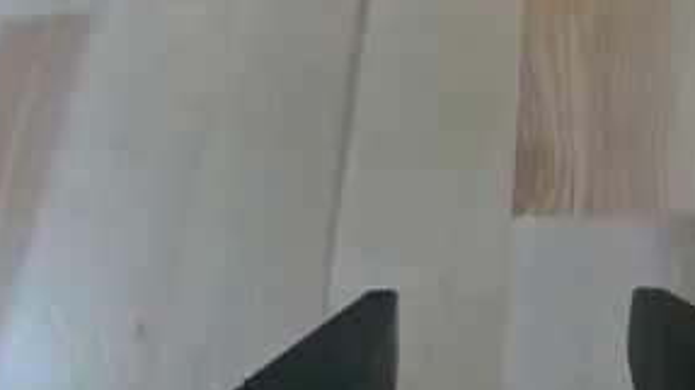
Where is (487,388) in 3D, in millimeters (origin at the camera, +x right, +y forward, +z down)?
(30, 168, 42)

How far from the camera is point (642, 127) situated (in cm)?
17.7

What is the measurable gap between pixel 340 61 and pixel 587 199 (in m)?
0.08

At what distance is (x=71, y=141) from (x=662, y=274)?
0.17 m

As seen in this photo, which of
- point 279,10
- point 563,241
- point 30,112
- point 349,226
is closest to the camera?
point 563,241

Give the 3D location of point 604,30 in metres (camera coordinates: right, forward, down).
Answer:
(0.064, 0.190, -0.041)

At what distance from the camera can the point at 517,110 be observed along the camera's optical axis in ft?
0.62

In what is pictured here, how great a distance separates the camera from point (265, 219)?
0.678ft

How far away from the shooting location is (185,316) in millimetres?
204

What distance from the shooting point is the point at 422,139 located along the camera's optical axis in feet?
0.65

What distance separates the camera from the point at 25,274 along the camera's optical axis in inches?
9.03

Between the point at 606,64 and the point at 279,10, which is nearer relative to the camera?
the point at 606,64

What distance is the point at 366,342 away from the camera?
0.09 metres

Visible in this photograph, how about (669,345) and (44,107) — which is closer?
(669,345)

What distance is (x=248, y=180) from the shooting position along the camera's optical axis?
0.699 feet

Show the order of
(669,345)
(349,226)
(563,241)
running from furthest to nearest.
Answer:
(349,226), (563,241), (669,345)

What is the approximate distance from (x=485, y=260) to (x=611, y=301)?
0.03 meters

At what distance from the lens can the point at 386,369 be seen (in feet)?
0.30

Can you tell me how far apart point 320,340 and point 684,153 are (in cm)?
11.6

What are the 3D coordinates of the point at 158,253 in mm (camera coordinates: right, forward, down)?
(-49, 215, 15)

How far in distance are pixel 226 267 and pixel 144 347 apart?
0.093 feet

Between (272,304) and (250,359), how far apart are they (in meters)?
0.01

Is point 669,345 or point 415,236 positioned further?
point 415,236
